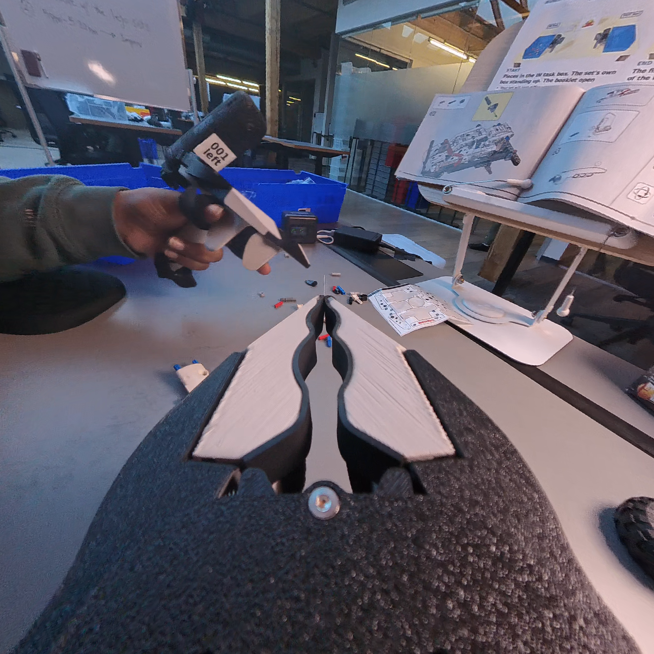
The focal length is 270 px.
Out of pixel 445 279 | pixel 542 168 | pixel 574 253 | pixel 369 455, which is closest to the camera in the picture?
pixel 369 455

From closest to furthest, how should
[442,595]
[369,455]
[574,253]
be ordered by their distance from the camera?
[442,595] < [369,455] < [574,253]

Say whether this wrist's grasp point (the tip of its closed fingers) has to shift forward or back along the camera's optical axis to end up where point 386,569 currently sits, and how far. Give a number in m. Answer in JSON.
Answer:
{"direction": "back", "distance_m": 0.109}

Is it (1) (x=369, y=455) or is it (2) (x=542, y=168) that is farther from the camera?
(2) (x=542, y=168)

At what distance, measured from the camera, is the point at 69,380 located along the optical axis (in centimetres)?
24.4

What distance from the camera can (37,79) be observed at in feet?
5.219

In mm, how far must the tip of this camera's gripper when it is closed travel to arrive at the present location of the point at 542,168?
345

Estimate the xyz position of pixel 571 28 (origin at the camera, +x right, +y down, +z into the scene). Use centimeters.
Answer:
(28.4, -34.7, 31.9)

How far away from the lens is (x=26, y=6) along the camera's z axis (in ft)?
4.755

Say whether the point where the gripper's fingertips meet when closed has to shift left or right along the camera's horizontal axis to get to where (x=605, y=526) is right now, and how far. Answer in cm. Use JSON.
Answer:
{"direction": "right", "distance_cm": 20.0}

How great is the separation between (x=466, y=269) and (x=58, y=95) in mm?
3541

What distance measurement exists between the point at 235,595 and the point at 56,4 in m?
2.741

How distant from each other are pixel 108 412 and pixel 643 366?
240.1 cm

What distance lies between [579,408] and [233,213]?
1.336 feet

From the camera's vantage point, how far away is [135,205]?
273 millimetres

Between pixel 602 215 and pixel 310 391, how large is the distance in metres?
0.330

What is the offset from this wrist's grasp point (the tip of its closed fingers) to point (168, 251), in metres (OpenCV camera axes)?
(-0.168, -0.065, 0.138)

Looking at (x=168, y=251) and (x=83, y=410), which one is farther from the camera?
(x=168, y=251)

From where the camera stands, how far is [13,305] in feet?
0.949

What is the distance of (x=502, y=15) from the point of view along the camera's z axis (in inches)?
130.48

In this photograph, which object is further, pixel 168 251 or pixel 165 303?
pixel 165 303

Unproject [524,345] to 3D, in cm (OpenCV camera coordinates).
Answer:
(27.3, 2.5, 37.8)

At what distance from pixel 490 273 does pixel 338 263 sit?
7.780ft

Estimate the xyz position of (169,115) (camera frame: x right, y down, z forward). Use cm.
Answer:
(-142.5, -191.8, 248.7)

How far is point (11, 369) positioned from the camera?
24.6 cm

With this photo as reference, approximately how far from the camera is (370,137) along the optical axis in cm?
498.5

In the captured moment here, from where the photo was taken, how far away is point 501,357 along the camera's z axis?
356 millimetres
